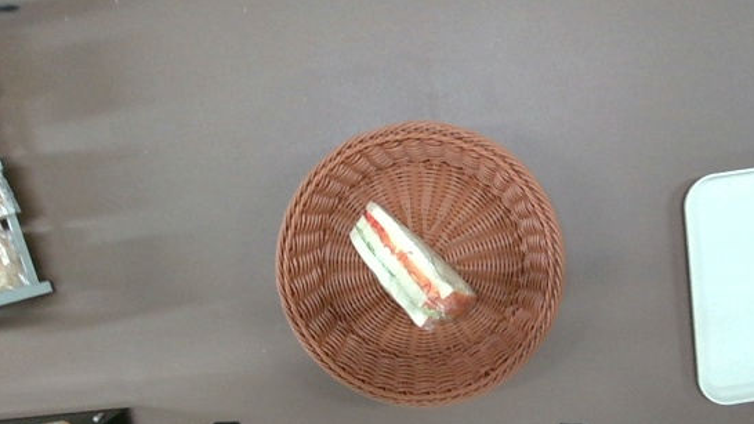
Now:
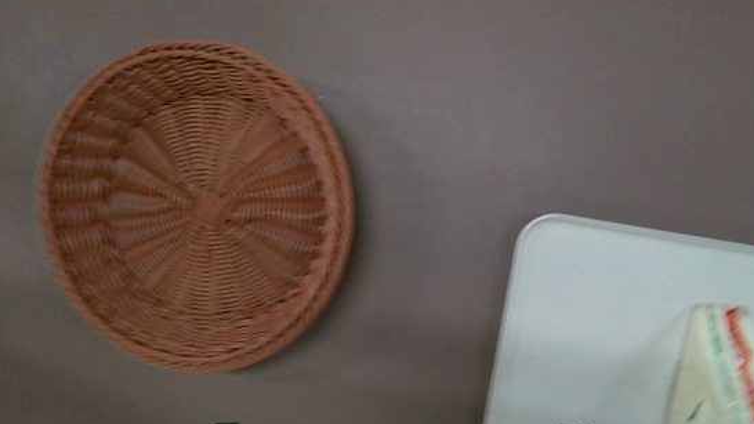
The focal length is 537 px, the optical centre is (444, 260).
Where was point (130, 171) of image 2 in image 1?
[335, 253]
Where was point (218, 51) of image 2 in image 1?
[405, 131]
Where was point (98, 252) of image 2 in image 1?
[335, 330]
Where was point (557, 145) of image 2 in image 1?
[694, 115]
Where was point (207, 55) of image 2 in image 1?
[395, 137]
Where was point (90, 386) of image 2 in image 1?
out of view
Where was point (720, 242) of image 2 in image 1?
out of view
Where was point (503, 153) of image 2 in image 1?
[651, 136]
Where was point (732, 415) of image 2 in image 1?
out of view
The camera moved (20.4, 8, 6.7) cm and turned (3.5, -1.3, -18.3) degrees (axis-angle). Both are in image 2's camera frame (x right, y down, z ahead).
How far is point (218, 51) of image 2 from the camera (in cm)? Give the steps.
Match in image 1: (405, 131)
Lens distortion: small
With the camera's turn undone = (405, 131) rotated by (-3.5, 1.3, 18.3) degrees = (454, 161)
Parallax in x = 454 − 218 = 236 px
Pixels from centre = 454 − 444 = 10 px
Depth = (focal length × move right − pixels from centre × move ahead) / parallax = (537 × 20.4 − 10 × 6.7) / 236 = (10954.8 − 67) / 236 = 10887.8 / 236 = 46.1 cm
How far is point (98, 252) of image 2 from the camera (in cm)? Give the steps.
Match in image 1: (335, 330)
Lens distortion: small
With the camera's turn undone = (335, 330) rotated by (-3.5, 1.3, 18.3) degrees = (325, 327)
Parallax in x = 325 − 98 = 227 px
Pixels from centre = 325 − 444 = -119 px
Depth = (focal length × move right − pixels from centre × move ahead) / parallax = (537 × 20.4 − (-119) × 6.7) / 227 = (10954.8 − (-797.3)) / 227 = 11752.1 / 227 = 51.8 cm
